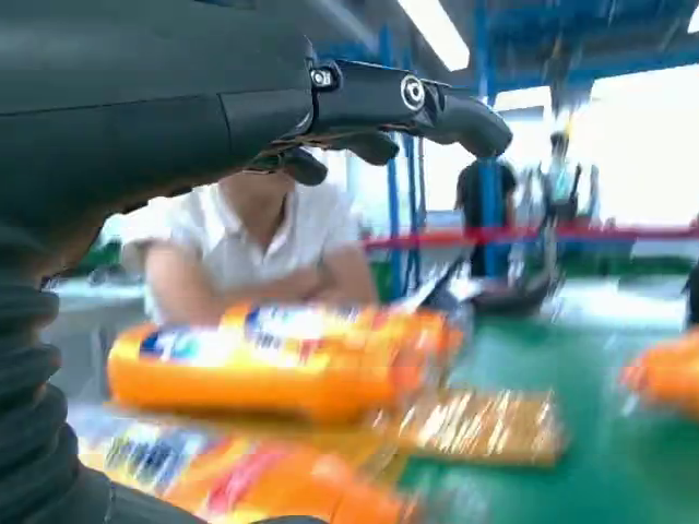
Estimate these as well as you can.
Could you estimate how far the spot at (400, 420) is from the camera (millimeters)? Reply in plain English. The distance between the lens and the spot at (400, 420) is 381 millimeters.
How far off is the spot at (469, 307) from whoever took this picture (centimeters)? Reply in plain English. The distance from the camera to the spot at (469, 307) is 78 centimeters.
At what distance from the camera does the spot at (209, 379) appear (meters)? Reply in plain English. In camera coordinates, the spot at (209, 379) has a depth of 0.41 meters.
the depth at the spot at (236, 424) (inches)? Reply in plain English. Measured from the camera, the spot at (236, 424) is 17 inches away.
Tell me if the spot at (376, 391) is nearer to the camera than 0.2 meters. No
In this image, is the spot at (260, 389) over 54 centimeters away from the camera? No
